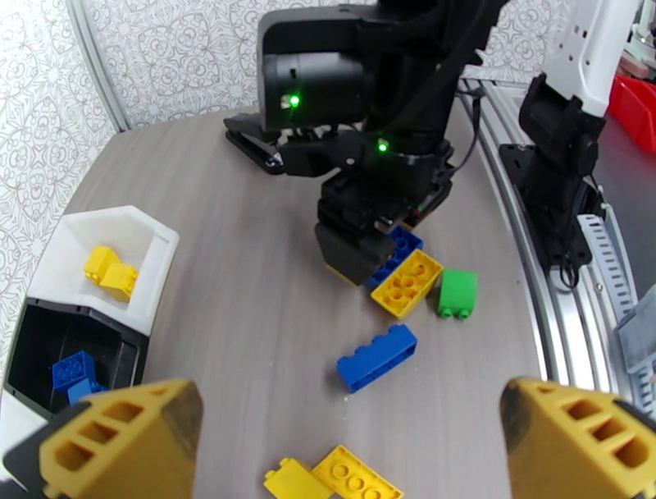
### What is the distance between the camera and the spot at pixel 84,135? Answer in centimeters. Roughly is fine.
52 centimeters

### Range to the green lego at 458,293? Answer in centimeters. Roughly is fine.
28 centimeters

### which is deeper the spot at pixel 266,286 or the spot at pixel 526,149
The spot at pixel 526,149

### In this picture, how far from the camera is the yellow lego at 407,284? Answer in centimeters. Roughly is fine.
30 centimeters

